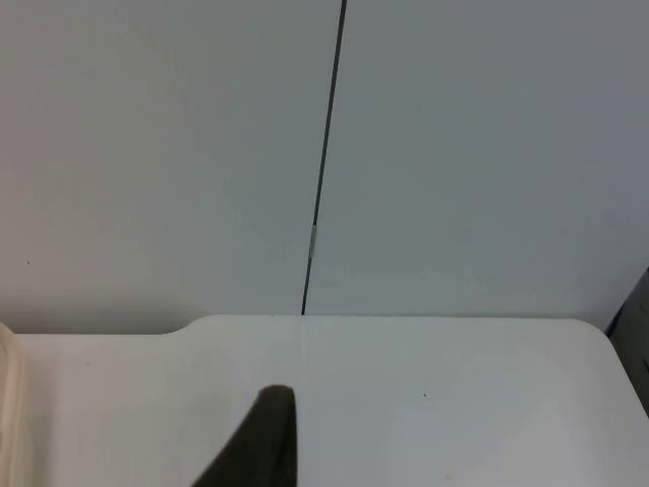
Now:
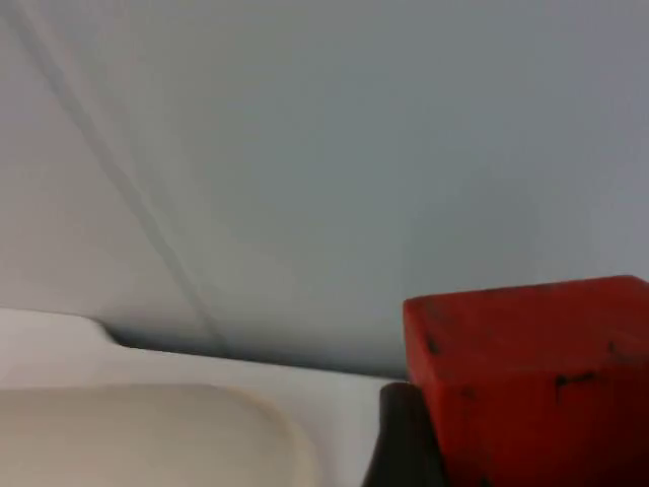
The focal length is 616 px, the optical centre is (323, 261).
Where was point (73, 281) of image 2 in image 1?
out of view
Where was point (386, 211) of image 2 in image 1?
[80, 174]
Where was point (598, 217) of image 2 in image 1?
[230, 175]
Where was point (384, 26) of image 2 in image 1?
[56, 20]
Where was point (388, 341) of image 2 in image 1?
[100, 310]
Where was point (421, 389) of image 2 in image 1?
on the gripper
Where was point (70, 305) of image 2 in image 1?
out of view
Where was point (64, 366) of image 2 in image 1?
out of view
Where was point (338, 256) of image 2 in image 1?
[44, 221]
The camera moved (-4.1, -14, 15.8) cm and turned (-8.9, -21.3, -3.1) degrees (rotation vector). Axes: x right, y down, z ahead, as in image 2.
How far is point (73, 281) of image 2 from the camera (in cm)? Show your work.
Match in image 1: out of view, so can't triangulate
Depth by eye ≈ 60.7 cm
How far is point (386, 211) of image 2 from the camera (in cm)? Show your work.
Match in image 1: (80, 174)
Lens distortion: small
Without the rotation = (80, 174) rotated by (8.9, 21.3, 3.1) degrees = (324, 76)
Disparity in y = 76 − 211 = -135 px
Pixels from centre = 76 − 261 = -185 px
Depth = (focal length × move down − pixels from centre × move ahead) ÷ disparity = (616 × (-14) − (-185) × 15.8) ÷ (-135) = (-8624 − (-2923)) ÷ (-135) = -5701 ÷ (-135) = 42.2 cm
